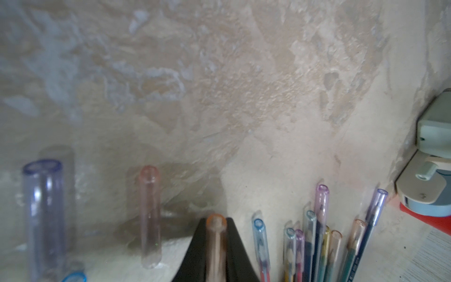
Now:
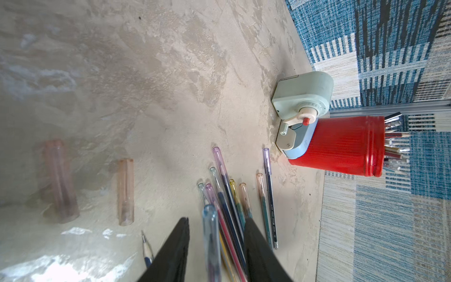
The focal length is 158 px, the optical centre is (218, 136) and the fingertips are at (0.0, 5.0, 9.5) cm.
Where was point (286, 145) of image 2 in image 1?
[419, 195]
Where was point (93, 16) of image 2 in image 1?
out of view
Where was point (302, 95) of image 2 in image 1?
out of view
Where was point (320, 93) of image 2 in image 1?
out of view
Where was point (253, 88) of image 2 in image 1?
[401, 101]
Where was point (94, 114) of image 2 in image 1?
[197, 134]
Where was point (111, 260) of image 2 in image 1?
out of view
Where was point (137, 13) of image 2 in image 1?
out of view
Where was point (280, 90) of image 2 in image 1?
[442, 109]
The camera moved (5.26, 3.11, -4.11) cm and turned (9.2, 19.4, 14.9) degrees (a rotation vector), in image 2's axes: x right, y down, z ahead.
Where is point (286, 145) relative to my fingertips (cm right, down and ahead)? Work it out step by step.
In image 1: (419, 195)
Lens distortion: small
Corrected for the turn = (419, 195) rotated by (-9.2, -19.4, -14.9) degrees = (331, 168)
Parallax in x = 331 − 286 = 45 px
Pixels from centre = 331 − 218 = 113 px
Depth = (focal length × move right − pixels from centre × move ahead) ÷ parallax = (158 × 5.26 − 113 × (-4.11)) ÷ 45 = (831.08 − (-464.43)) ÷ 45 = 1295.51 ÷ 45 = 28.8 cm
Right of the camera ≈ 12.6 cm
Down from the camera ≈ 1.5 cm
From the fingertips = (right, down, depth) − fingertips = (12.6, 1.5, 28.8) − (0.0, 5.0, 9.5) = (12.6, -3.5, 19.3) cm
Would closing now pinch that exact spot? no
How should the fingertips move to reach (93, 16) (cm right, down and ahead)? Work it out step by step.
In image 1: out of view, so can't triangulate
Estimated depth ≈ 11.0 cm
Right of the camera ≈ -8.7 cm
Down from the camera ≈ -7.9 cm
From the fingertips = (right, down, depth) − fingertips = (-8.7, -7.9, 11.0) − (0.0, 5.0, 9.5) = (-8.7, -12.9, 1.5) cm
Would closing now pinch that exact spot? no
